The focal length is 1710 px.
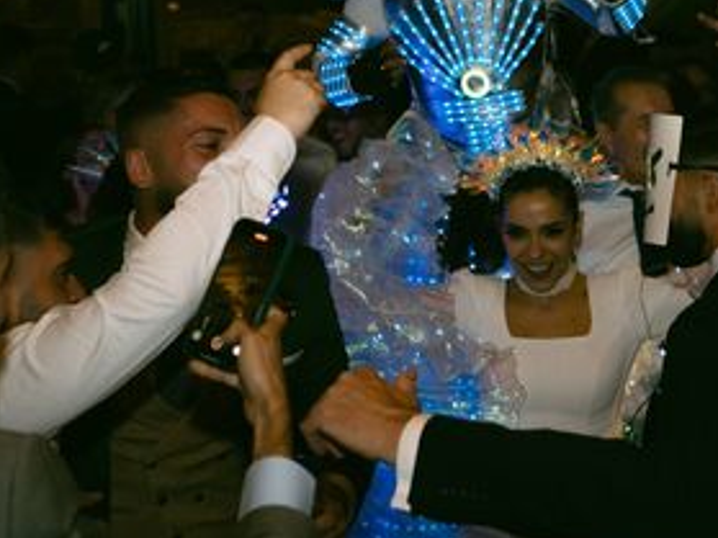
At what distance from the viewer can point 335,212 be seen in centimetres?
380

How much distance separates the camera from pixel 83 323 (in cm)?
226

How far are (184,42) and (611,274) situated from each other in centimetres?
550

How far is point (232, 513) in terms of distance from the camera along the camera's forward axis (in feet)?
9.79

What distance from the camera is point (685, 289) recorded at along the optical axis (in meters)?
3.62

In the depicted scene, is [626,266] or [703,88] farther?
[703,88]

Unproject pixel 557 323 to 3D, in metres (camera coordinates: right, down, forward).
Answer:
(0.41, 0.11, 3.55)

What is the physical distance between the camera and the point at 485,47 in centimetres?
384

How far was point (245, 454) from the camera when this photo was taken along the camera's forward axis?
3.02 m

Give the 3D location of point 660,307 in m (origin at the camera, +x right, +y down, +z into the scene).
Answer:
(0.63, 0.08, 3.56)

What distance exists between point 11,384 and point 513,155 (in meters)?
1.74

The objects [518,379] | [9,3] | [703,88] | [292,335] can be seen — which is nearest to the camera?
[292,335]

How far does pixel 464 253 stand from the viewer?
3.85m

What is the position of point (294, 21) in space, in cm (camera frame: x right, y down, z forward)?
(-33, -126, 871)

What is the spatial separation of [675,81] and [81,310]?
13.3 feet

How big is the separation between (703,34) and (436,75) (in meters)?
3.35

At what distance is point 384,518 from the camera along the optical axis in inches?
139

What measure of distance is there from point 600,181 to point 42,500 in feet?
8.35

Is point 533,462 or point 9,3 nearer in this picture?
point 533,462

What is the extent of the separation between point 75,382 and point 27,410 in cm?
8

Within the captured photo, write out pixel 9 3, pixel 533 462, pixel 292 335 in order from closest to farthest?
1. pixel 533 462
2. pixel 292 335
3. pixel 9 3

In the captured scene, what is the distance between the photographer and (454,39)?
386cm
